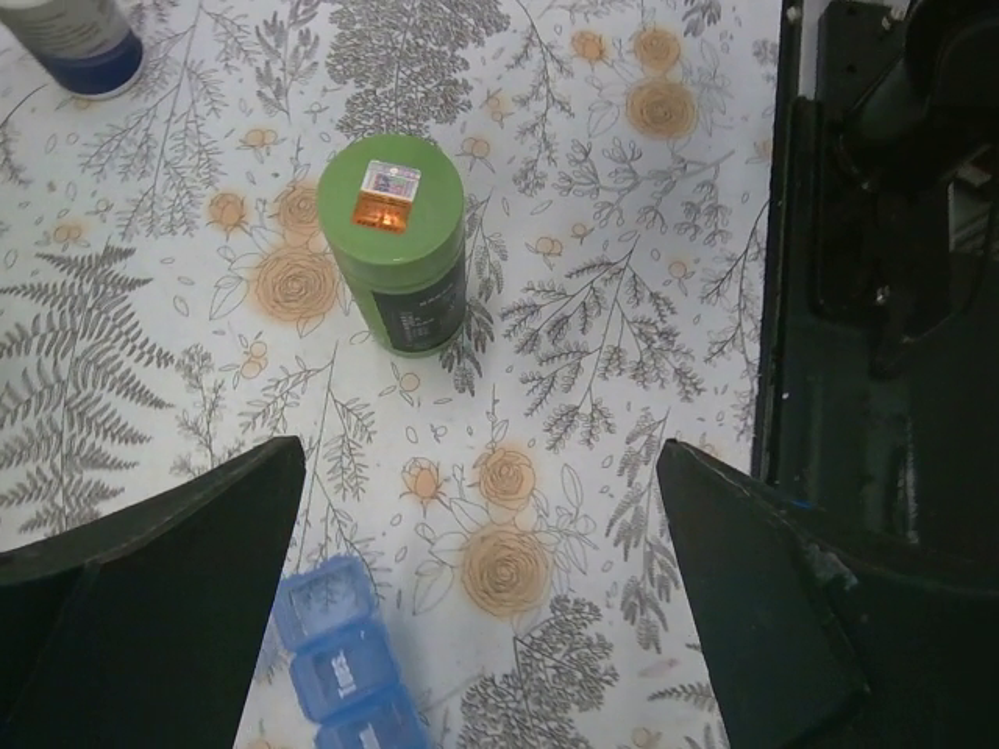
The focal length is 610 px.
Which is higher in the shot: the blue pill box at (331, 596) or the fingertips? The fingertips
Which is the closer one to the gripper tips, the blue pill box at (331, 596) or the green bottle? The green bottle
